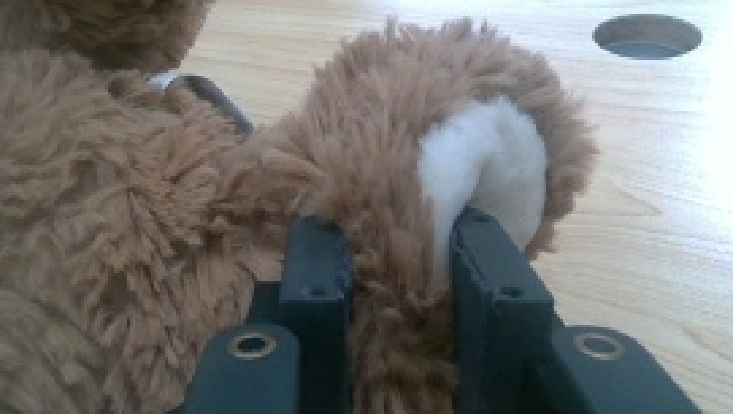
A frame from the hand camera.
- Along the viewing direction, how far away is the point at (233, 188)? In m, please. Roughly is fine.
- Estimated at 0.10 m.
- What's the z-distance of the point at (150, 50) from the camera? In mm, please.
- 146 mm or so.
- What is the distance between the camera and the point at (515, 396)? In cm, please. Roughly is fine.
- 8 cm or so.
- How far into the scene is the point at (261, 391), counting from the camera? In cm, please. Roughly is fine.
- Roughly 6 cm.
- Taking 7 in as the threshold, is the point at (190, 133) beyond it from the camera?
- No.
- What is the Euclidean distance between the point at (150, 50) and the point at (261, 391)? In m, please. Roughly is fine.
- It's about 0.11 m.
